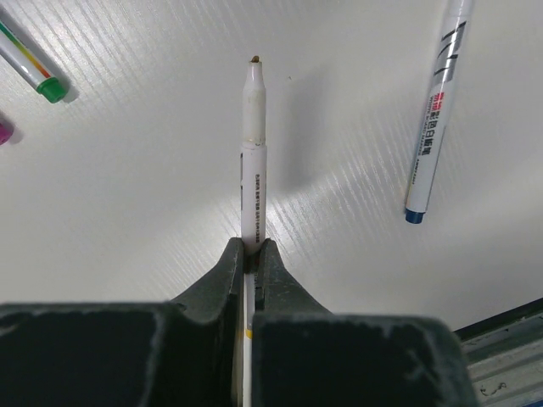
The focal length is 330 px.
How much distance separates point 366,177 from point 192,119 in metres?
0.095

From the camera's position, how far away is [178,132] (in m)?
0.165

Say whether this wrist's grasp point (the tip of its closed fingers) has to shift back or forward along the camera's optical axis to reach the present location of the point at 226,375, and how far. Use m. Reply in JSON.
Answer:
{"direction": "back", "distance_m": 0.089}

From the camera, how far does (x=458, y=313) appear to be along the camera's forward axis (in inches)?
8.49

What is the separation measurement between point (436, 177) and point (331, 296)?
0.305 ft

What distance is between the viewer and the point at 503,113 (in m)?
0.165

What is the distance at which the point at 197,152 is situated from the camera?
169 millimetres

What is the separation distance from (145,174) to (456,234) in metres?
0.178

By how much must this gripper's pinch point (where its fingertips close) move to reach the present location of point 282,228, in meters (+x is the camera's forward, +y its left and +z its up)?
(0.038, -0.005, 0.006)

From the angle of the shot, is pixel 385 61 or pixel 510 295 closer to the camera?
pixel 385 61

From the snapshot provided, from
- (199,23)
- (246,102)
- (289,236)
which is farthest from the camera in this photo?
(289,236)

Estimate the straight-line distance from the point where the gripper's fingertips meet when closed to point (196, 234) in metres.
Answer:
0.058

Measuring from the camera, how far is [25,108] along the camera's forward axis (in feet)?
0.521

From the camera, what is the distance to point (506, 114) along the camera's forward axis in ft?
0.543

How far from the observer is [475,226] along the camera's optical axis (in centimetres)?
19.0

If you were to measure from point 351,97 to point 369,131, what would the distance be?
0.064 feet

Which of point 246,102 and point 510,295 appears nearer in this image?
point 246,102

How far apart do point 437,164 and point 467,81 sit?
0.137 ft

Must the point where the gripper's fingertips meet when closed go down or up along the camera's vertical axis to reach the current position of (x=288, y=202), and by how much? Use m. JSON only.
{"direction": "up", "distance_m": 0.021}

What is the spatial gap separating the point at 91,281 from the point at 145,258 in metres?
0.039

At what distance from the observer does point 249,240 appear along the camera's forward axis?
0.137 metres

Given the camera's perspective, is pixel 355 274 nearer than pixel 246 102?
No

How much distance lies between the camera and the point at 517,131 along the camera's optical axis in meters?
0.169

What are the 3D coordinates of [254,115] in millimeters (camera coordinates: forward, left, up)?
(121, 6, 33)

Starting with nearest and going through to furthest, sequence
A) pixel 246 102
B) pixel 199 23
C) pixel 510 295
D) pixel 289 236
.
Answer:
1. pixel 246 102
2. pixel 199 23
3. pixel 289 236
4. pixel 510 295

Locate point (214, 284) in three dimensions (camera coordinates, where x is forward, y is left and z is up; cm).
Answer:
(9.2, 1.6, -2.2)

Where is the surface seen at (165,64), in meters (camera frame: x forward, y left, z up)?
(0.153, 0.048, 0.066)
